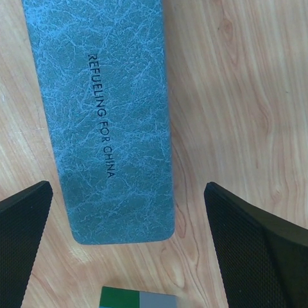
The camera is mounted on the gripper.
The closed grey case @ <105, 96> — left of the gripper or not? Yes
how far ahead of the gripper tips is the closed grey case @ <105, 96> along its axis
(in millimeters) Looking down the gripper's axis, the fingertips are behind the closed grey case @ <105, 96> by 32 mm.
